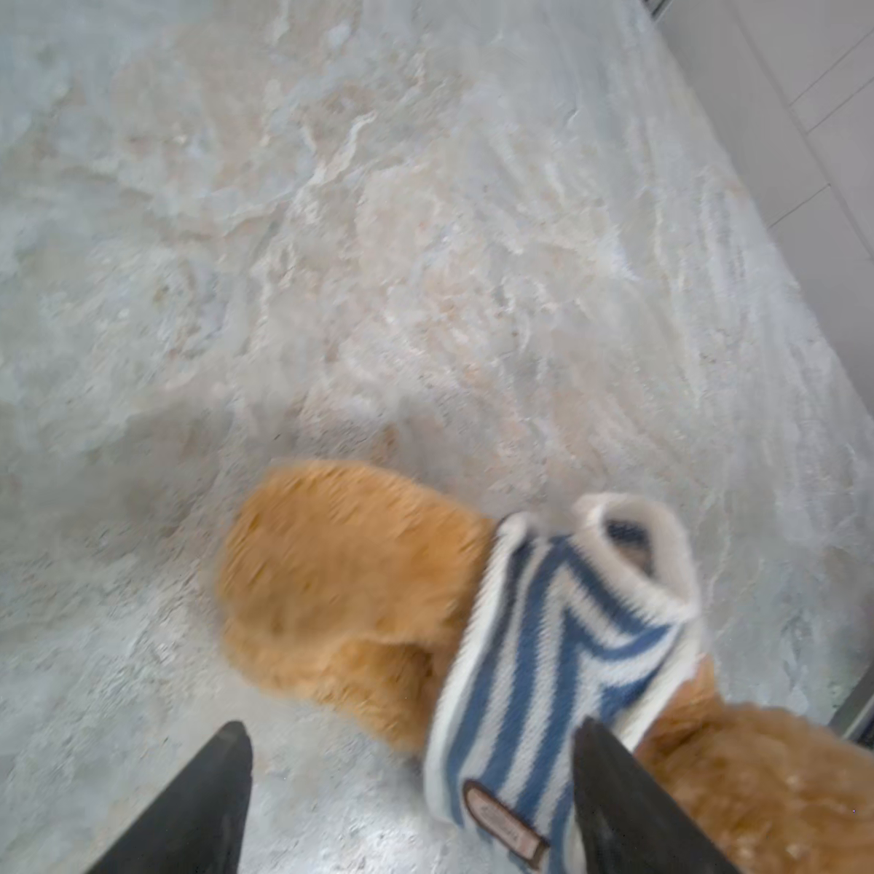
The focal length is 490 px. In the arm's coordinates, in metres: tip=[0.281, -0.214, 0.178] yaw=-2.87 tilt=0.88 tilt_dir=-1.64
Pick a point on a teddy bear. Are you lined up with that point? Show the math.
Teddy bear: at (392, 602)
Where the gripper would land, going straight down: (276, 694)
Error right in the picture ≈ 0.026 m
Error up in the picture ≈ 0.033 m
Picture right, in the arm's axes = (cos(yaw), sin(yaw)) = (cos(-2.87), sin(-2.87)) = (-0.963, -0.268)
Picture up, in the arm's axes = (-sin(yaw), cos(yaw)) = (0.268, -0.963)
Move = error right * picture right + error up * picture up = 0.026 * (-0.963, -0.268) + 0.033 * (0.268, -0.963) = (-0.016, -0.039) m
Target = tip + move = (0.281, -0.214) + (-0.016, -0.039) = (0.265, -0.253) m
Length of the move = sqrt((-0.016)^2 + (-0.039)^2) = 0.042 m
Lined up (within 0.02 m)? 0.042 >= 0.02, so no
